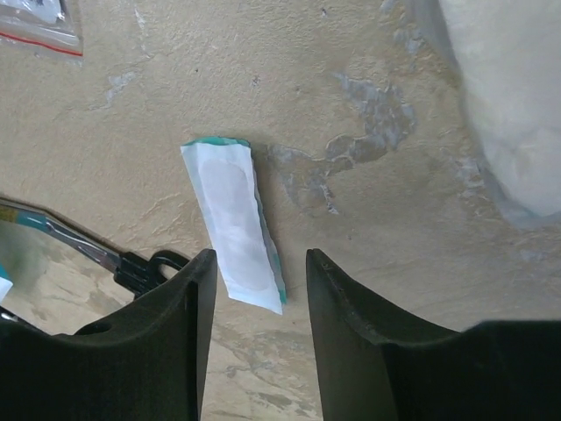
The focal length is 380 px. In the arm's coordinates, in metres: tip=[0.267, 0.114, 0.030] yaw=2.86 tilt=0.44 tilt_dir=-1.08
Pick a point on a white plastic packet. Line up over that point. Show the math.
White plastic packet: pixel (217, 157)
Where the gripper would land: (275, 227)
Gap right in the image ≈ -0.022 m
Gap up in the image ≈ 0.032 m
Image right, in the arm's axes = (cos(yaw), sin(yaw)) = (cos(2.86), sin(2.86)) = (-0.961, 0.278)
Image up, in the arm's axes = (-sin(yaw), cos(yaw)) = (-0.278, -0.961)
Move = gap right × image right + gap up × image up = -0.022 × (-0.961, 0.278) + 0.032 × (-0.278, -0.961) = (0.012, -0.037) m
Target = tip + move = (0.267, 0.114) + (0.012, -0.037) = (0.279, 0.077) m
Distance to move = √(0.012² + (-0.037)²) = 0.039 m
Lined up before the move (within 0.02 m)? 0.039 ≥ 0.02, so no
